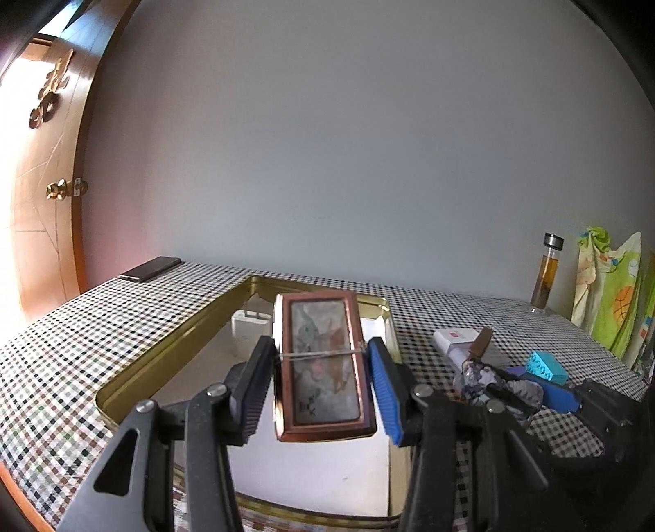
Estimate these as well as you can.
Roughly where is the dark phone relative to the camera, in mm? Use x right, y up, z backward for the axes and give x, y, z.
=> (-360, 24, -450)
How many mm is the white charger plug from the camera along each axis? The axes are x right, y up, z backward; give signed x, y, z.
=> (-68, -48, -228)
